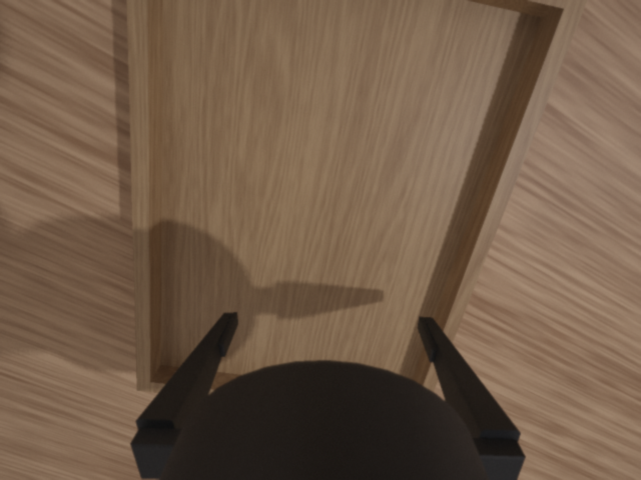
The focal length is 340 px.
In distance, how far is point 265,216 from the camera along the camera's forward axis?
164mm

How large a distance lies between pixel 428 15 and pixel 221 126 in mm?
95

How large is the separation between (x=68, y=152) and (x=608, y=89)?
24.2cm

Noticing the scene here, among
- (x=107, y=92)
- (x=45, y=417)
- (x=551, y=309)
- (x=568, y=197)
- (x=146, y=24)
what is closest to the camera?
(x=146, y=24)

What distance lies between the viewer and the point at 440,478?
6.0 cm

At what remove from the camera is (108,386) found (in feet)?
0.67

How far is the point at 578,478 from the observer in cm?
24.5

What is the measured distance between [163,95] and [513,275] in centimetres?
19.2

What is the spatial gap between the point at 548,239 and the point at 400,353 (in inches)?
3.92

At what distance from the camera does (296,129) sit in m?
0.15

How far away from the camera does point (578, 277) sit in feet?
0.60

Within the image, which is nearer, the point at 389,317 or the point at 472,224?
the point at 472,224

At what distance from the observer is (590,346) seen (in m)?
0.20

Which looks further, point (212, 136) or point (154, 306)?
point (154, 306)

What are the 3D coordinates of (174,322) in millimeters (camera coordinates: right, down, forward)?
(-80, 45, 186)

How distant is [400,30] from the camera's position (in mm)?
137

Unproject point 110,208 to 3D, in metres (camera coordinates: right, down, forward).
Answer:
(-0.102, -0.015, 0.165)
